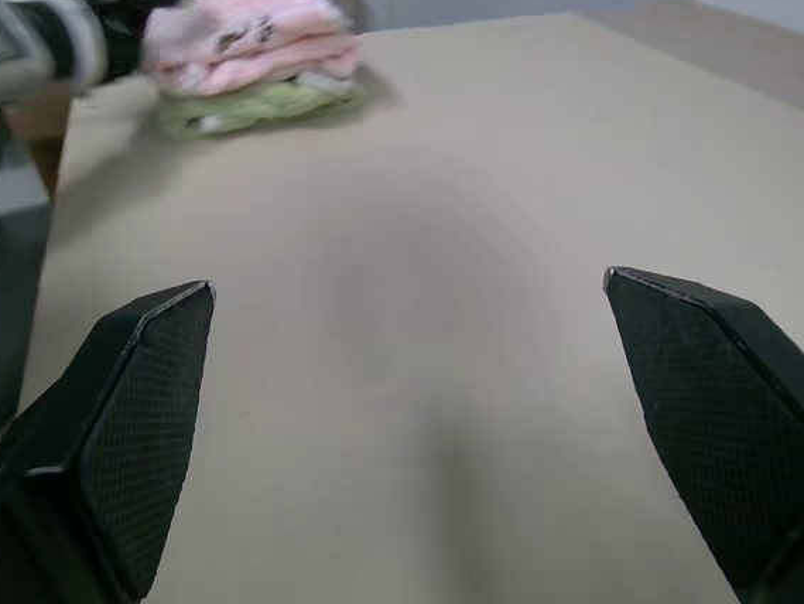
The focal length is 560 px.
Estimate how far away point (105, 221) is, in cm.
35.3
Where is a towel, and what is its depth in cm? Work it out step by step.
Pixel: (311, 95)
Edges: (158, 120), (361, 88)
Apparent span = √((361 − 158)² + (120 − 88)²) = 206 px
True span ≈ 17.4 cm
Distance = focal length × true span ÷ apparent span = 560 × 17.4 ÷ 206 = 47.3 cm
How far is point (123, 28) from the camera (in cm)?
38.3
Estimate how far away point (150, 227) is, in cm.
34.6
